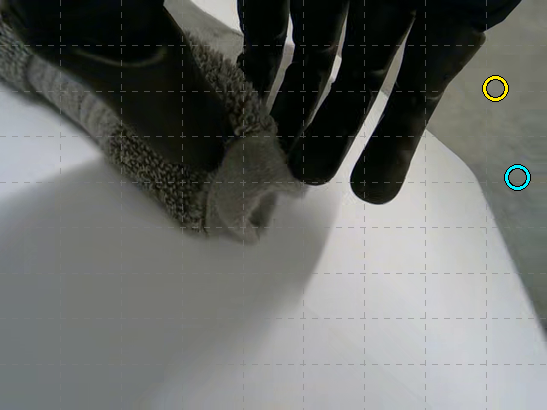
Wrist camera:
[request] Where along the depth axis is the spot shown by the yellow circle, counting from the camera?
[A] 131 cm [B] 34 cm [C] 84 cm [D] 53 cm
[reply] [D]
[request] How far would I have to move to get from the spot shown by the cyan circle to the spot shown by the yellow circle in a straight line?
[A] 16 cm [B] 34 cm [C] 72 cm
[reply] [A]
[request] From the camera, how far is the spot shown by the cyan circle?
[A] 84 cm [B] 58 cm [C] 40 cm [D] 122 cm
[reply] [B]
